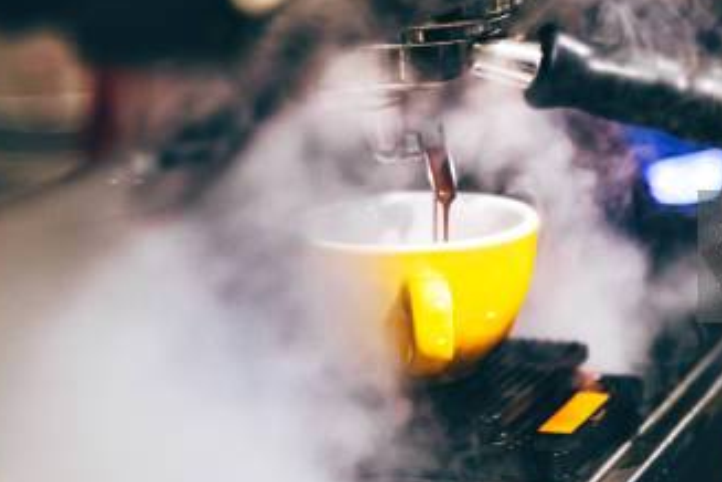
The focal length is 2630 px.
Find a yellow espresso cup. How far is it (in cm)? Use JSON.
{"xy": [431, 273], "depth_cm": 99.3}
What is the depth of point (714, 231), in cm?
121.7
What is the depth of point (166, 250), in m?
0.966
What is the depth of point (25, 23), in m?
0.708
